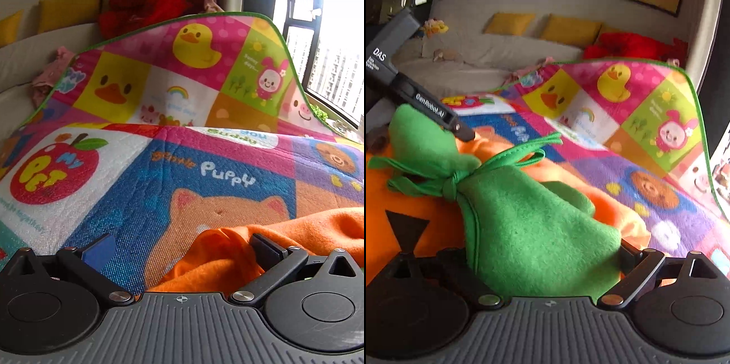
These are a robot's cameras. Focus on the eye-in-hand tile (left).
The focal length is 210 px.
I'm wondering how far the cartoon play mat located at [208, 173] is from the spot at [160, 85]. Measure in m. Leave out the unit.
0.355
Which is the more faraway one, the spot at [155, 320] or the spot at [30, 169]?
spot at [30, 169]
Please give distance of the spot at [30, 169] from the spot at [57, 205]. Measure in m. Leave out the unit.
0.096
